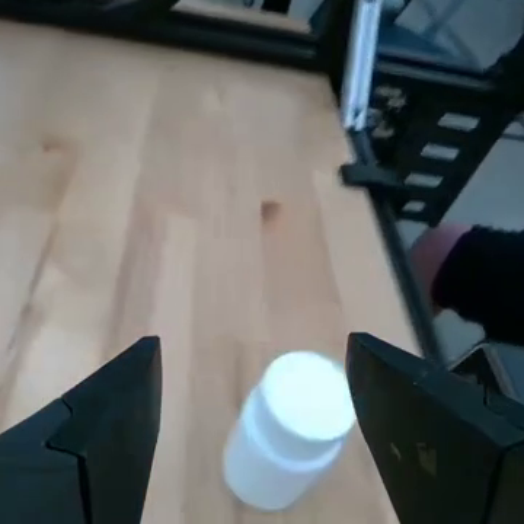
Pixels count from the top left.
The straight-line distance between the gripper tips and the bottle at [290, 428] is 6.6 centimetres.
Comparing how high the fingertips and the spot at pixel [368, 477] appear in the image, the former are higher.
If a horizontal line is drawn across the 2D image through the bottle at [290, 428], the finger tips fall above it.
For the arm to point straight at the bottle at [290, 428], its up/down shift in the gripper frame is 5.2 centimetres down.
